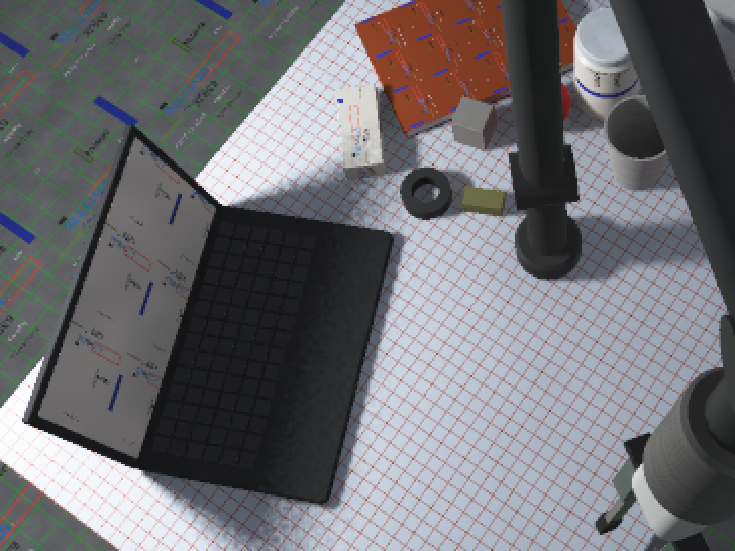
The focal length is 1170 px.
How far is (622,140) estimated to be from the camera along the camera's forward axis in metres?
1.289

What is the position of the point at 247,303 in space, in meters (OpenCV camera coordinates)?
(-0.129, 0.030, 1.314)

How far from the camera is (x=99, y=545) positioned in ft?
7.066

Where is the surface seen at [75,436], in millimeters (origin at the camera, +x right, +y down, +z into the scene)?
(-273, 153, 1172)

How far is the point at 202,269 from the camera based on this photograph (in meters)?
1.337

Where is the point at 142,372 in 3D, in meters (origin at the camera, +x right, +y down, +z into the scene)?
(-0.228, 0.099, 1.257)

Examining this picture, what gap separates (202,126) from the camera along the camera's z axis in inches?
95.27

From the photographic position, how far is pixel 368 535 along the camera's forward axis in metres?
1.214

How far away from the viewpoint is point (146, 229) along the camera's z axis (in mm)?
1239

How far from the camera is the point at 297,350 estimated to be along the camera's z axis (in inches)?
50.59

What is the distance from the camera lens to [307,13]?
2475 millimetres

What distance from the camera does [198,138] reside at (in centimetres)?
241.1
